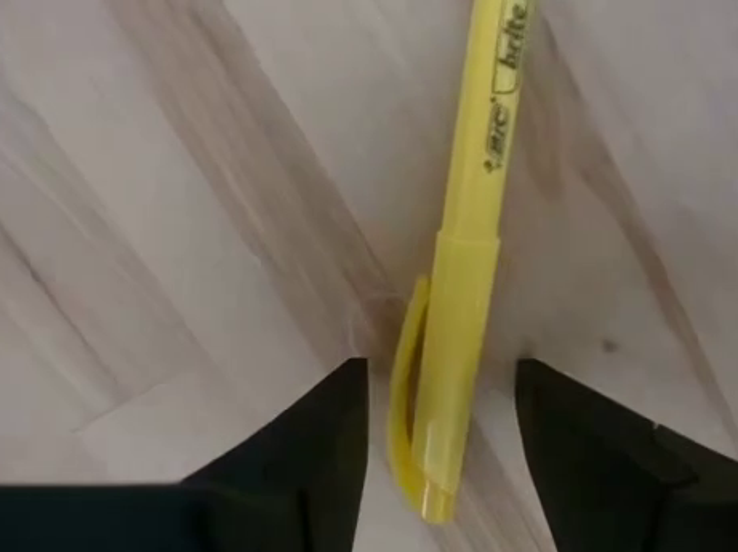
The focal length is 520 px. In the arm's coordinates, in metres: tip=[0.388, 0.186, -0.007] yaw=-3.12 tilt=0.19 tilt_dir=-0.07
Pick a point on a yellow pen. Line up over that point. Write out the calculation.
Yellow pen: at (447, 311)
Spot straight below the gripper: (441, 378)
Error right in the picture ≈ 0.001 m
Error up in the picture ≈ 0.019 m
Picture right, in the arm's axes = (cos(yaw), sin(yaw)) = (cos(-3.12), sin(-3.12)) = (-1.000, -0.022)
Picture up, in the arm's axes = (-sin(yaw), cos(yaw)) = (0.022, -1.000)
Move = error right × picture right + error up × picture up = 0.001 × (-1.000, -0.022) + 0.019 × (0.022, -1.000) = (-0.001, -0.019) m
Goal = tip + move = (0.388, 0.186) + (-0.001, -0.019) = (0.387, 0.167) m
Length of the move = √((-0.001)² + (-0.019)²) = 0.019 m
Lined up before moving (within 0.02 m)? 0.019 < 0.02, so yes
